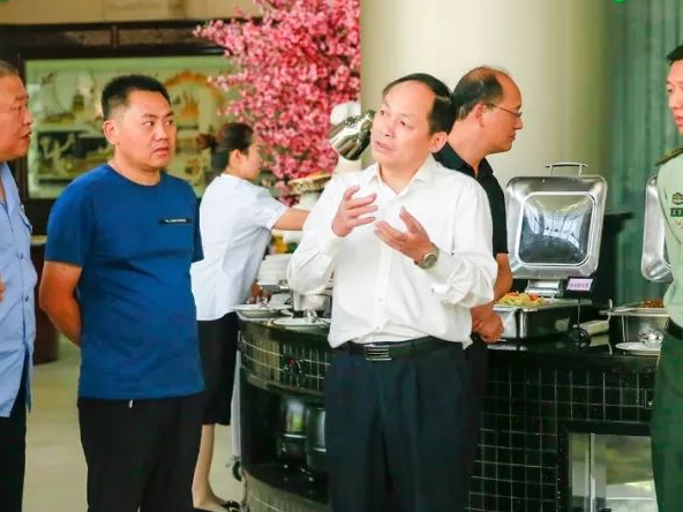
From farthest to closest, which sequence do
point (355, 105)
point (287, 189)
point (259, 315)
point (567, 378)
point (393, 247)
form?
point (287, 189), point (355, 105), point (259, 315), point (567, 378), point (393, 247)

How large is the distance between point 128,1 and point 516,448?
36.7 feet

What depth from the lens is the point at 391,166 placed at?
3.76 metres

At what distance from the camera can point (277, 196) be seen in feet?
28.5

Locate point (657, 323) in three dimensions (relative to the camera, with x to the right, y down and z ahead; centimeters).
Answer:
(90, 19, 444)

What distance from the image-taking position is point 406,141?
146 inches

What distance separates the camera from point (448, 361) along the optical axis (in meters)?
3.75

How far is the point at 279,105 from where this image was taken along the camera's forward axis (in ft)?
25.8

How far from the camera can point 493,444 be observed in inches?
178

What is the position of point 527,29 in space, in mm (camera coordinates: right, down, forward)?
(714, -868, 5949)

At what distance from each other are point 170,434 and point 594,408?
123 cm

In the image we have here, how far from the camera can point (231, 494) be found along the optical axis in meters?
6.63

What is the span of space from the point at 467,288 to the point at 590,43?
2.74 meters

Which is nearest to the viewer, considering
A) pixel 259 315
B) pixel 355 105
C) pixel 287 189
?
pixel 259 315

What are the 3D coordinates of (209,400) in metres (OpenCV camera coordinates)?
(-0.52, 0.57, 6.07)

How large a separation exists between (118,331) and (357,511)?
74cm

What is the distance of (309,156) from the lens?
7995 mm

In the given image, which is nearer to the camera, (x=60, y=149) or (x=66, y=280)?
(x=66, y=280)

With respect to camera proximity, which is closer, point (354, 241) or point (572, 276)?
point (354, 241)

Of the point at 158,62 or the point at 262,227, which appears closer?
the point at 262,227

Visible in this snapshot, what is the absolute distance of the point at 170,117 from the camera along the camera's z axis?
12.7ft

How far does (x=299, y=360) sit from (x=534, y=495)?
1.07 m

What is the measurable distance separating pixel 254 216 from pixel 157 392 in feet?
7.09
